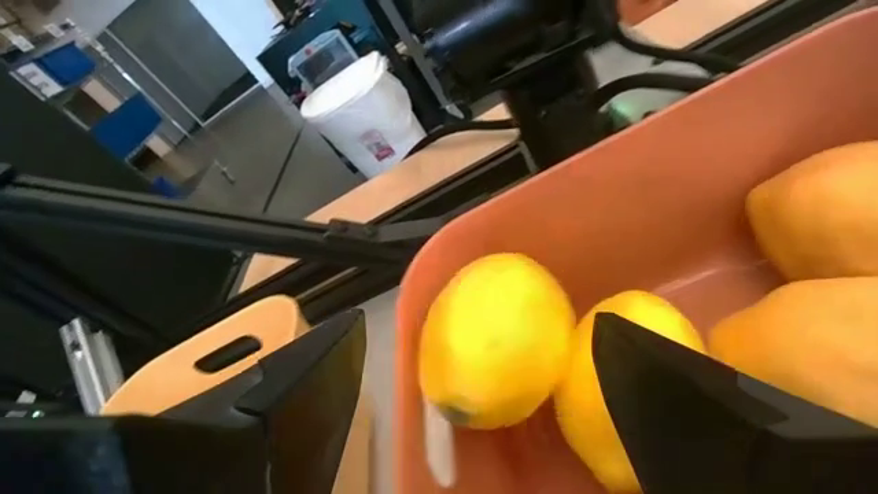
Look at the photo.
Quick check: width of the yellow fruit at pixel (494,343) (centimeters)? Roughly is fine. 6 cm
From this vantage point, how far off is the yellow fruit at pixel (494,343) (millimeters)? 139 mm
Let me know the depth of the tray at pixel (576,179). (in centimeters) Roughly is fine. 17 cm
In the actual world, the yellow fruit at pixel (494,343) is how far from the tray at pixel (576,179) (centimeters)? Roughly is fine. 8 cm
